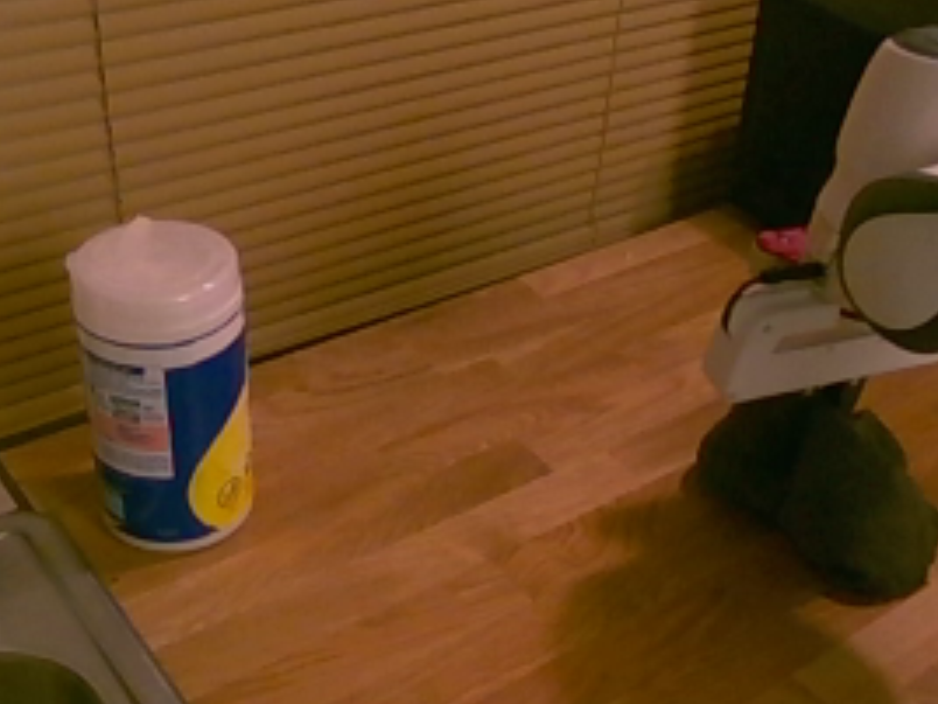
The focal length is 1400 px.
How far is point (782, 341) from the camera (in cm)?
90.6
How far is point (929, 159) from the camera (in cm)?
82.0
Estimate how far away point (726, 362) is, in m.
0.91
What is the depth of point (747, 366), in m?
0.90
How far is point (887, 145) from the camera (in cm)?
82.4
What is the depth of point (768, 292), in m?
0.89
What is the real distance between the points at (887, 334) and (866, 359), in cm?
20.0
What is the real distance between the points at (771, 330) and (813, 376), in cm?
6.9
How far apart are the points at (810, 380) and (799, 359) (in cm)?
2.6
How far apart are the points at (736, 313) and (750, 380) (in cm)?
5.1
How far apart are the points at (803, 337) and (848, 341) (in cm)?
3.9
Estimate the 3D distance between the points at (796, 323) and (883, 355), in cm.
9.8
